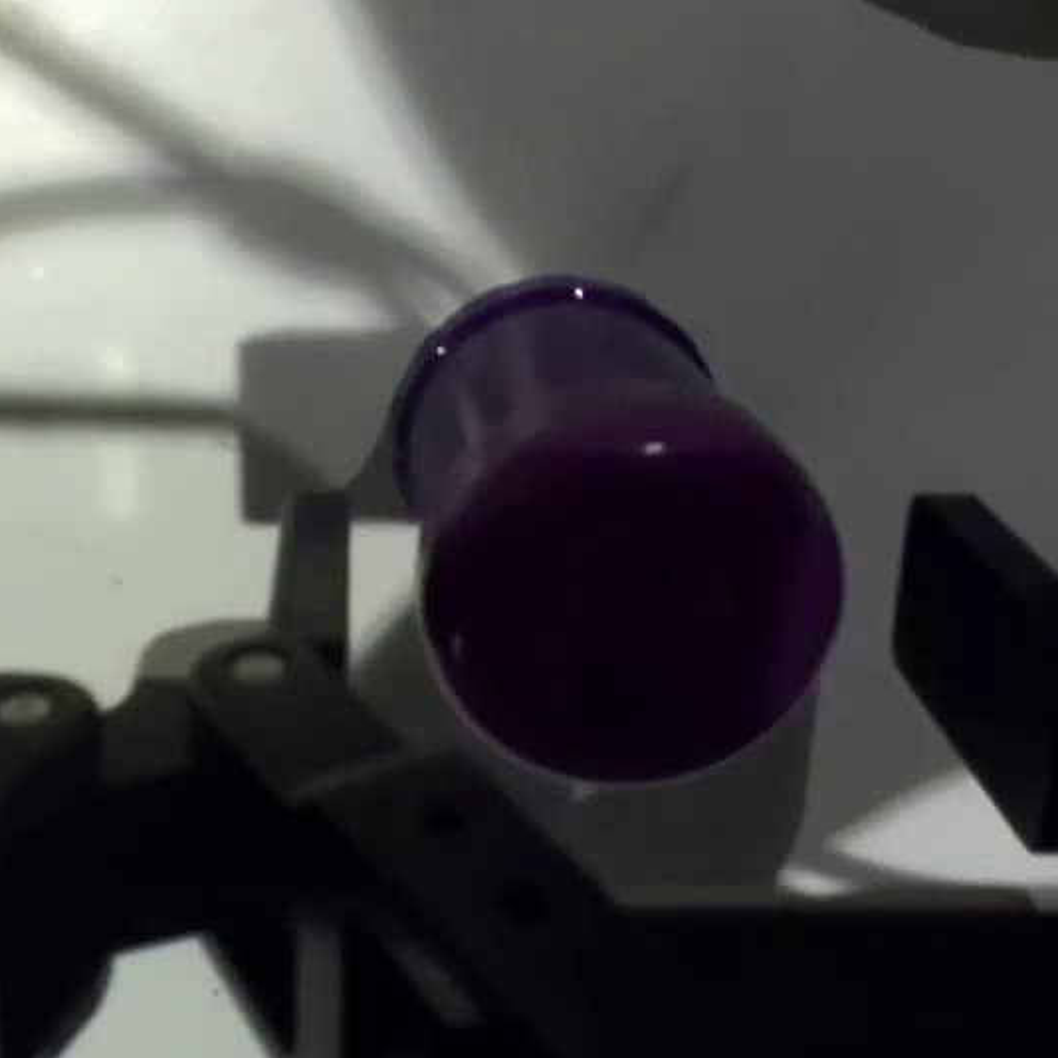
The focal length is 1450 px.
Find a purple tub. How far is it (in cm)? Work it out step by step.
Pixel: (621, 551)
Edges: (424, 638), (768, 432)
Apparent span = √((768 − 424)² + (638 − 432)²) = 401 px
Real span ≈ 4.1 cm
Depth = focal length × real span / apparent span = 1450 × 4.1 / 401 = 14.8 cm
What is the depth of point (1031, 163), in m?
0.193
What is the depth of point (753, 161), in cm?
19.2
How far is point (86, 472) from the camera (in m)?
0.204
